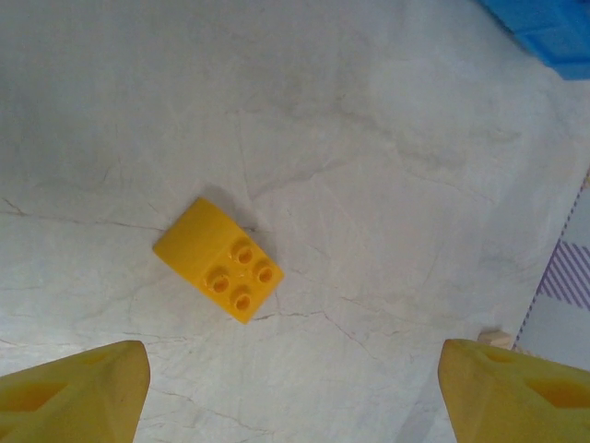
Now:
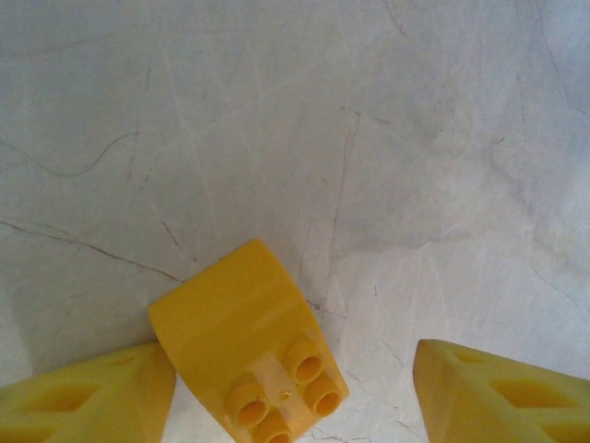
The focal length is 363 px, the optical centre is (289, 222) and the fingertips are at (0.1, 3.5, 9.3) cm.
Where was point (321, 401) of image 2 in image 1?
[261, 274]
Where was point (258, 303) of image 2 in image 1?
[210, 230]
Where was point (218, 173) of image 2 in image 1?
[167, 168]
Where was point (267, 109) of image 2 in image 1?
[183, 126]
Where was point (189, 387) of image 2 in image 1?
[186, 278]
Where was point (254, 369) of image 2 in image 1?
[218, 263]
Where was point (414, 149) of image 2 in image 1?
[282, 121]
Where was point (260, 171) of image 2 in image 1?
[190, 160]
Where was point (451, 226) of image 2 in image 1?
[328, 159]
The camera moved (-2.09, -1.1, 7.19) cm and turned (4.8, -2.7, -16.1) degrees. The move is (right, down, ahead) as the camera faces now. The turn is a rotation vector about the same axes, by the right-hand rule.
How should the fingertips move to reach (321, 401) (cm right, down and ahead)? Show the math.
Same point in image 1: (261, 274)
Lens distortion: small
With the camera's turn undone = (261, 274) rotated by (-4.8, 2.7, 16.1) degrees = (260, 297)
Parallax in y = 297 - 401 = -104 px
Pixels from centre = 297 - 222 = 75 px
Depth = (focal length * move down - pixels from centre * move ahead) / parallax = (363 * (-1.1) - 75 * 7.19) / (-104) = (-399.3 - 539.25) / (-104) = -938.55 / (-104) = 9.0 cm
Right of the camera = (x - centre x) * depth / focal length = (321 - 289) * 9.0 / 363 = 0.8 cm
Down from the camera = (y - centre y) * depth / focal length = (401 - 222) * 9.0 / 363 = 4.4 cm
Offset = (right, down, depth) - fingertips = (0.8, 4.4, 9.0) - (0.1, 3.5, 9.3) = (0.7, 0.9, -0.3) cm
If I closed now, would that point be between the fingertips? yes
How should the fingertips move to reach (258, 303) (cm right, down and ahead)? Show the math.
Same point in image 1: (210, 230)
Lens distortion: small
With the camera's turn undone = (210, 230) rotated by (-4.8, 2.7, 16.1) degrees = (224, 240)
Parallax in y = 240 - 303 = -63 px
Pixels from centre = 240 - 222 = 18 px
Depth = (focal length * move down - pixels from centre * move ahead) / parallax = (363 * (-1.1) - 18 * 7.19) / (-63) = (-399.3 - 129.42) / (-63) = -528.72 / (-63) = 8.4 cm
Right of the camera = (x - centre x) * depth / focal length = (258 - 289) * 8.4 / 363 = -0.7 cm
Down from the camera = (y - centre y) * depth / focal length = (303 - 222) * 8.4 / 363 = 1.9 cm
Offset = (right, down, depth) - fingertips = (-0.7, 1.9, 8.4) - (0.1, 3.5, 9.3) = (-0.8, -1.6, -0.9) cm
If I closed now, would that point be between the fingertips? no
